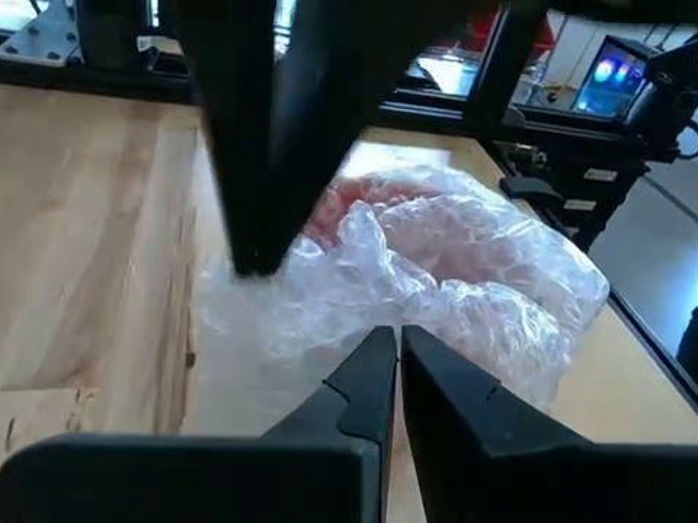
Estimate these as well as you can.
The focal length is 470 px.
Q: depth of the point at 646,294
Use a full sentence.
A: Relative to the camera, the point at 646,294 sits at a depth of 150.2 centimeters.
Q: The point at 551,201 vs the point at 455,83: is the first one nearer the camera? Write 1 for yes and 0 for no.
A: 1
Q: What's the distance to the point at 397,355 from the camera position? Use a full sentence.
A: From the look of it, the point at 397,355 is 9.2 centimeters from the camera.
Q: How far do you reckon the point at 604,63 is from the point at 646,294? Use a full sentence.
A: In the real scene, the point at 604,63 and the point at 646,294 are separated by 138.0 centimeters, point to point.
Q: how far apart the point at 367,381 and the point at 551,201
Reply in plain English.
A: Straight-line distance, the point at 367,381 to the point at 551,201: 39.3 centimeters.
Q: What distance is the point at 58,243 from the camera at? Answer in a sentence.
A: The camera's distance to the point at 58,243 comes out to 26.0 centimeters.
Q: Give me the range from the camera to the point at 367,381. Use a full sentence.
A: From where the picture was taken, the point at 367,381 is about 7.6 centimeters away.
